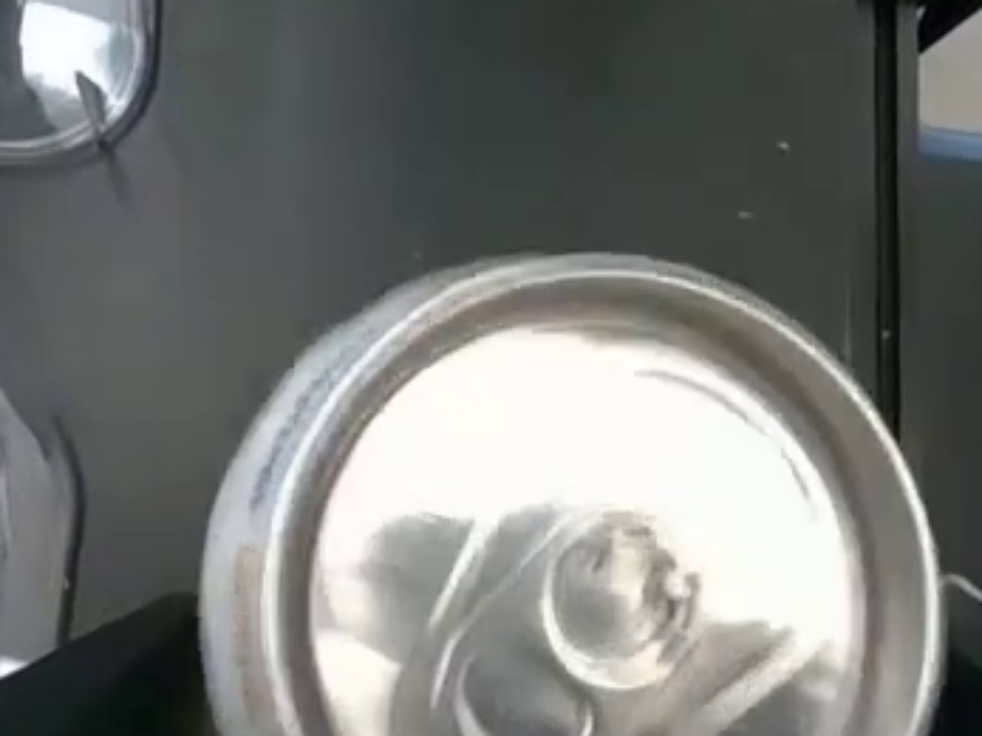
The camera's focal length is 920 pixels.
Input: how much do we translate the arm in the plane normal to the approach direction to target the silver can
Reply in plain English.
Output: Lining the jaws up with the silver can requires a translation of 0.1in right and 0.8in up.
Input: What depth would a depth sensor at the camera report for the silver can? Reply in plain English.
Output: From the look of it, the silver can is 3.2in from the camera.
